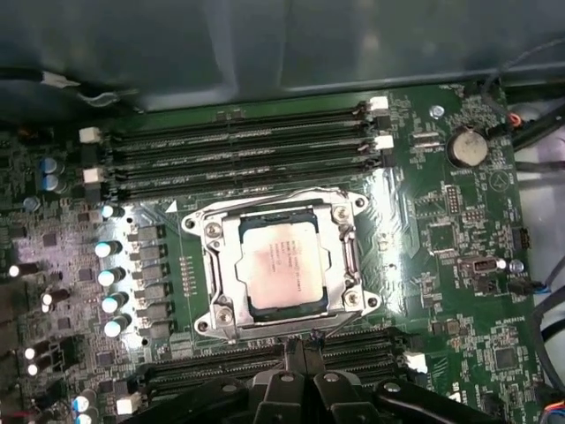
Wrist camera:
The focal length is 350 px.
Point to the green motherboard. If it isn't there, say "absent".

(441,239)

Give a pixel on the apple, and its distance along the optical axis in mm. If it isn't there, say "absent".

absent

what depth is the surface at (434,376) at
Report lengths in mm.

Roughly 199 millimeters

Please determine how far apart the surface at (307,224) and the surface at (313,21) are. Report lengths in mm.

Roughly 97 millimeters

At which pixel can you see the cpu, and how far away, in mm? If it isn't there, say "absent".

(282,266), 187 millimeters

